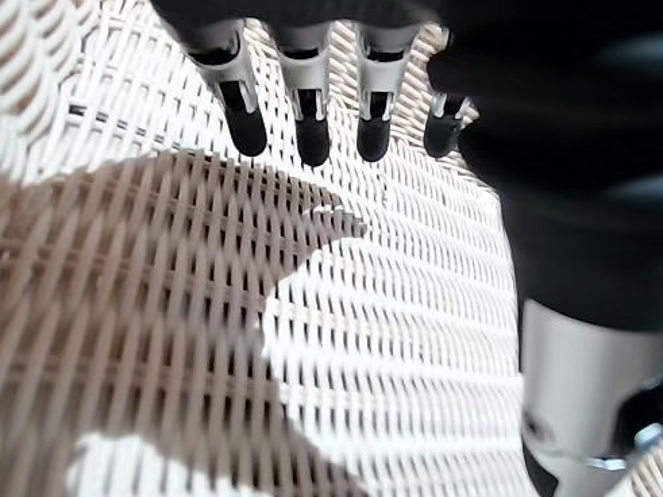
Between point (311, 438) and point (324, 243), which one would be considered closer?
point (311, 438)

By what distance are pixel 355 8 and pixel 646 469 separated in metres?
0.259

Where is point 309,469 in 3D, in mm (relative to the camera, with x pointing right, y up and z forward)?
(-6, -64, 119)

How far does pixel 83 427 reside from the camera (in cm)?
9.2

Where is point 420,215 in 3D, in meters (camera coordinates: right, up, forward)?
(0.049, 0.018, 0.233)

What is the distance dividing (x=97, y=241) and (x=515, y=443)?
181 mm

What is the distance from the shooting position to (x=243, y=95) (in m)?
0.123

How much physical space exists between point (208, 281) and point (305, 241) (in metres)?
0.050

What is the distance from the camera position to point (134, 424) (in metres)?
0.098

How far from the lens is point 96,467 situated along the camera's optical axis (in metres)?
0.089

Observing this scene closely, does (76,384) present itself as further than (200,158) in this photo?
No

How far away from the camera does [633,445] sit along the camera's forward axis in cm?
7.1

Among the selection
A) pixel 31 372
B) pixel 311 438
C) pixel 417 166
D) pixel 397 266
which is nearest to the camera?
pixel 31 372

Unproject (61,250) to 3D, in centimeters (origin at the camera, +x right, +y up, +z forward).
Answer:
(-7.2, -0.1, 11.1)

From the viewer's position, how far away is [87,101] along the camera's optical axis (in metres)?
0.142

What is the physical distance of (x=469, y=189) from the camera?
284mm

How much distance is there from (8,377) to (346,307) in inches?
4.21

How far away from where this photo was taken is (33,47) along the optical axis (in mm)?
119

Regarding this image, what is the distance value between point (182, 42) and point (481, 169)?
0.076 metres

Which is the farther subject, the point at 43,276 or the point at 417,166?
the point at 417,166

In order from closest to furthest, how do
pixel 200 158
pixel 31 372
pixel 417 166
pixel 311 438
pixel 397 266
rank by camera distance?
pixel 31 372 → pixel 311 438 → pixel 200 158 → pixel 397 266 → pixel 417 166

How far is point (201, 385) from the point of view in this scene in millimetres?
113

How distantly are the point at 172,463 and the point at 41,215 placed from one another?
7.4 centimetres
